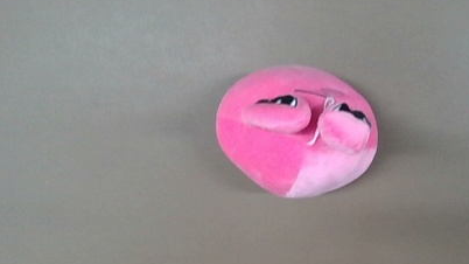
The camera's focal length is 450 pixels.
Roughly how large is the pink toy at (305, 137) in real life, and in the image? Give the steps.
Actual span ~ 16.2 cm
Opposite edges: (245, 77), (349, 181)
Span in the image = sqrt((349 - 245)**2 + (181 - 77)**2) = 147 px
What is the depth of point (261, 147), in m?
0.465
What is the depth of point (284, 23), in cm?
55.7
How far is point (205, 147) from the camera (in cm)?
59.9
